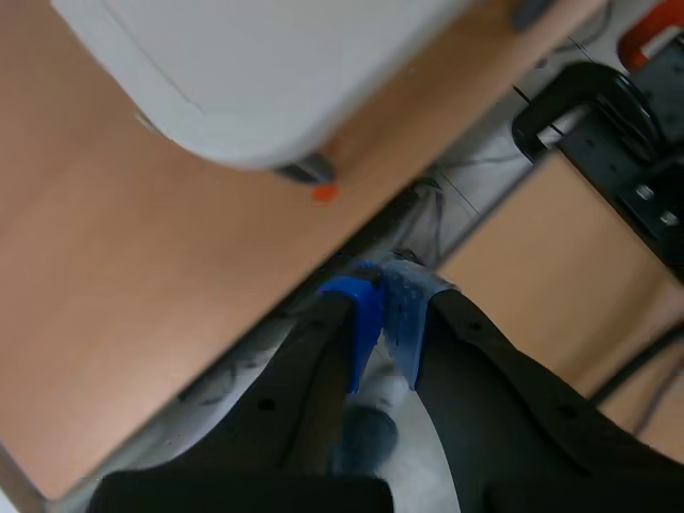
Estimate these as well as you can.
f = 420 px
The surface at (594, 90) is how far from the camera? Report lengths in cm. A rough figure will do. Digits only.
36
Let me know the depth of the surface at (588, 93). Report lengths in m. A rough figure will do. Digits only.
0.37
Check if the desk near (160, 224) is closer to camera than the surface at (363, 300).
nope
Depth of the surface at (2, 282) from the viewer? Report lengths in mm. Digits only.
487
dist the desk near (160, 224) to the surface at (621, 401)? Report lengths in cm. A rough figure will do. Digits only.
49
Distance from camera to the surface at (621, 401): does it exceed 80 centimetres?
nope
